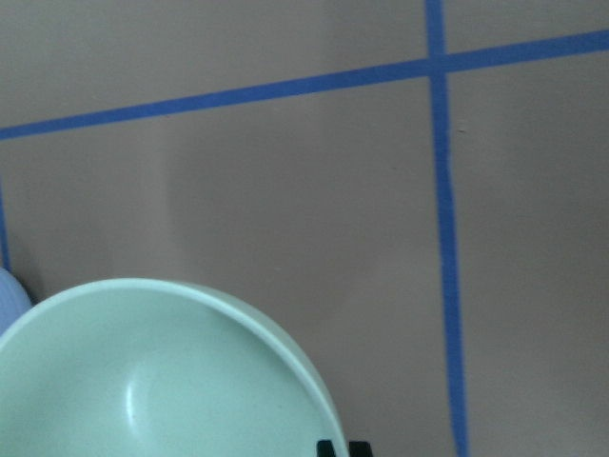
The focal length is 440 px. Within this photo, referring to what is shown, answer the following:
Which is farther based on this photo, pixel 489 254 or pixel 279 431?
pixel 489 254

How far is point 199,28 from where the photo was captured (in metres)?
0.313

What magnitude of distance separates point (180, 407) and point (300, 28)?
0.770ft

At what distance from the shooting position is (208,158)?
321 millimetres

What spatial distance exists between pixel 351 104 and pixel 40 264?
0.314 meters

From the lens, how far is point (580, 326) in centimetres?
24.3

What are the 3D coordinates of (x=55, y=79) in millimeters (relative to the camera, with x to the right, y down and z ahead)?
(-210, -124, 369)

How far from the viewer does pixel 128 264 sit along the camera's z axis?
359mm

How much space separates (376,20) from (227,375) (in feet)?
0.720

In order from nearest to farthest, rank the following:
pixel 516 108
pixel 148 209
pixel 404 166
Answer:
pixel 516 108 < pixel 404 166 < pixel 148 209

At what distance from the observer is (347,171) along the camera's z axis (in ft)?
0.931

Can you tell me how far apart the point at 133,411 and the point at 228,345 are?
0.181 feet

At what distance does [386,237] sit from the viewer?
0.278 m

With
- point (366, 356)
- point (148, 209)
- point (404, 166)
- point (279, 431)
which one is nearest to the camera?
point (279, 431)

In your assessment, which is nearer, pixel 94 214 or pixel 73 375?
pixel 73 375

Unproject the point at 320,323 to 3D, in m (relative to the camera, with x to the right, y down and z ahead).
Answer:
(0.011, 0.066, 0.301)

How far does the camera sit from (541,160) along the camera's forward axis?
242 millimetres

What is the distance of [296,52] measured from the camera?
288mm

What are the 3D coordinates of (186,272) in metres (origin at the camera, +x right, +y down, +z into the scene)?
(-0.091, 0.035, 0.338)

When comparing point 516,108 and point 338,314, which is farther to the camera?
point 338,314

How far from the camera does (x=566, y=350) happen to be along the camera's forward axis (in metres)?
0.247

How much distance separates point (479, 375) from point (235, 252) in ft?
0.591

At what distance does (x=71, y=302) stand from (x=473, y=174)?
8.51 inches
